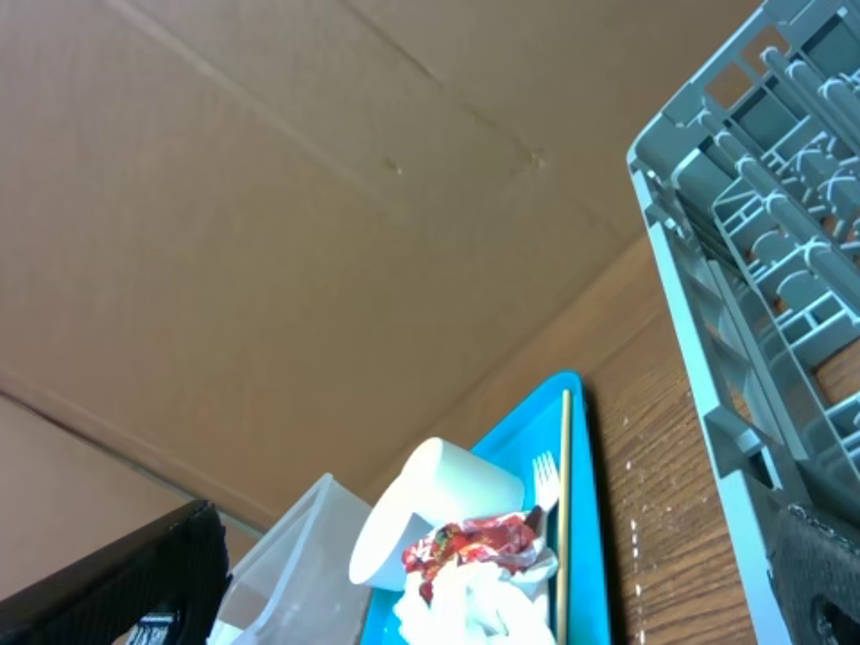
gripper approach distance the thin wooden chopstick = 31.4 cm
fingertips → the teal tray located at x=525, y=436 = 44.8 cm
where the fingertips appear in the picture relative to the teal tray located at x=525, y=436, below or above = below
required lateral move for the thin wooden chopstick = right
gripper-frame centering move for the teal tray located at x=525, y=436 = right: 2.3 cm, down: 24.9 cm
